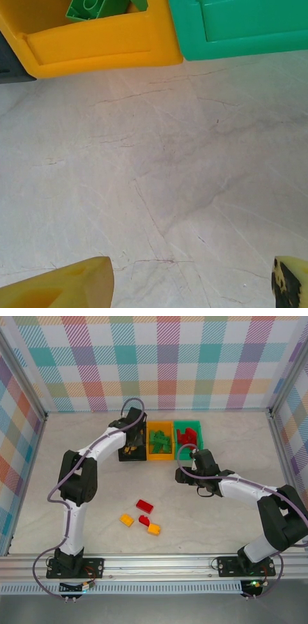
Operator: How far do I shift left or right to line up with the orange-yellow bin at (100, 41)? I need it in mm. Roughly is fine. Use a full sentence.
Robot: In the left-right direction, the orange-yellow bin at (100, 41) is displaced from the claw by 55 mm left.
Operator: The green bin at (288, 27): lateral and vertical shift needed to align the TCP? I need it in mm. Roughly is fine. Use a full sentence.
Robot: You point straight at the green bin at (288, 27) after moving 45 mm right and 75 mm up.
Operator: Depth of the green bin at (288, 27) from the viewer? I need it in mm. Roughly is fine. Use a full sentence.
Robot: The distance between the camera and the green bin at (288, 27) comes out to 124 mm.
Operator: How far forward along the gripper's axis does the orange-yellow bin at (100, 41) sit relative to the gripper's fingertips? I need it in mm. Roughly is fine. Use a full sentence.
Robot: To be level with the orange-yellow bin at (100, 41), the gripper must still advance 114 mm.
